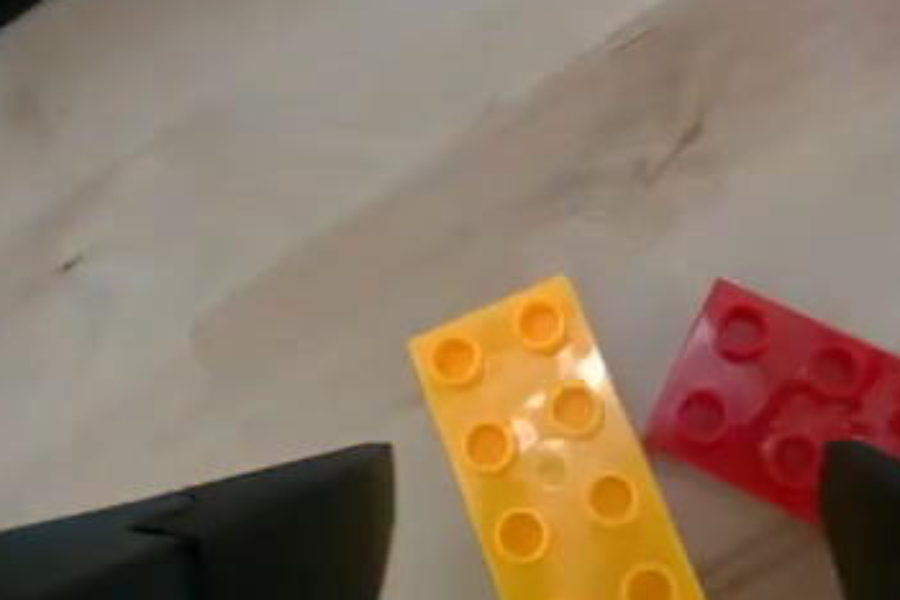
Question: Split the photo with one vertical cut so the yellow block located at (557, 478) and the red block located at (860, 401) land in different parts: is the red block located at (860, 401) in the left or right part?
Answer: right

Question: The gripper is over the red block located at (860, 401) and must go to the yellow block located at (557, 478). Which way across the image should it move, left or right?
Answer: left

